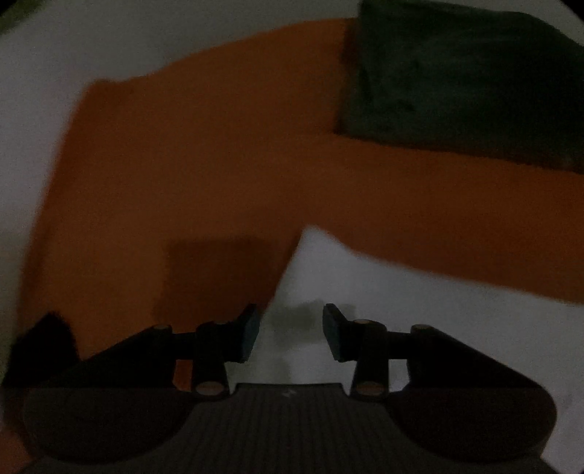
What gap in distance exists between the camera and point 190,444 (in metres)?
0.039

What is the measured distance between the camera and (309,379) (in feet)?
0.601

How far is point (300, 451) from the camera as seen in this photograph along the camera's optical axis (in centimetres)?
4.0

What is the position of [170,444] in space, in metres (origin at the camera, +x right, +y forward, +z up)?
(-0.024, 0.038, -0.037)

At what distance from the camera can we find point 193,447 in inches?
1.53

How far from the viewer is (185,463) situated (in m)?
0.034

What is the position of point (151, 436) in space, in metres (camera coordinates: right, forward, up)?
(-0.029, 0.039, -0.036)

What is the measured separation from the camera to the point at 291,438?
0.044 m

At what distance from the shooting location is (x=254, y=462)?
0.037 m

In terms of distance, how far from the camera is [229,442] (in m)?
0.042

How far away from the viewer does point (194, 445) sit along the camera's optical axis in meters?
0.039
